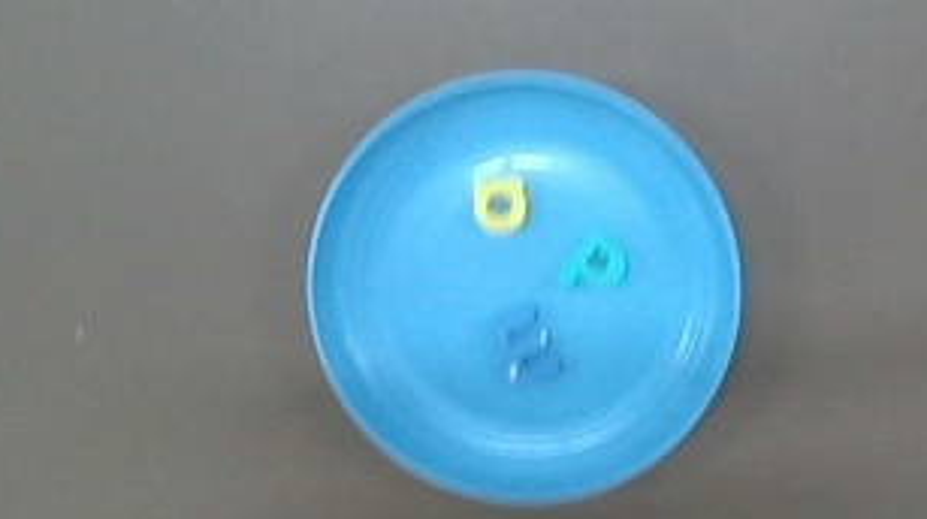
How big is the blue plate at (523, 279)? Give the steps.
Physical size ~ 19.6 cm
Edges: (309, 288), (741, 288)
Size in the image = 741 - 309 = 432 px
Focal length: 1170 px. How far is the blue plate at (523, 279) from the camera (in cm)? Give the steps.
Distance = focal length * physical size / size in the image = 1170 * 19.6 / 432 = 53.1 cm
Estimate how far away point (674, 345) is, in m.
0.55
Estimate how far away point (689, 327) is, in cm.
54.7
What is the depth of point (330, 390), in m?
0.56
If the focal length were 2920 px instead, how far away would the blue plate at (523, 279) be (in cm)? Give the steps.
Distance = focal length * physical size / size in the image = 2920 * 19.6 / 432 = 132.5 cm
